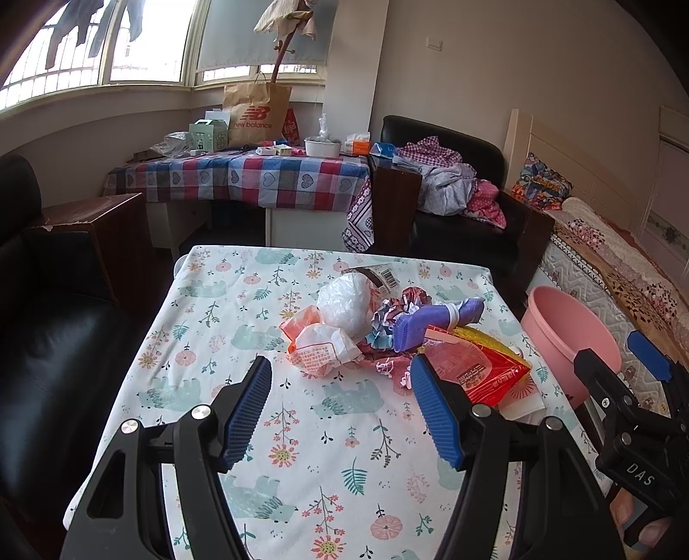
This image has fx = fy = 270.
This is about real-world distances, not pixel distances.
**how far between the spot at pixel (277,415) and the spot at pixel (206,182)**
~105.5 centimeters

**Depth estimate for the spot at pixel (277,415), please.**
~20.5 centimeters

**From where this photo was taken, how far away is the spot at pixel (419,149)?**
~122.8 centimeters

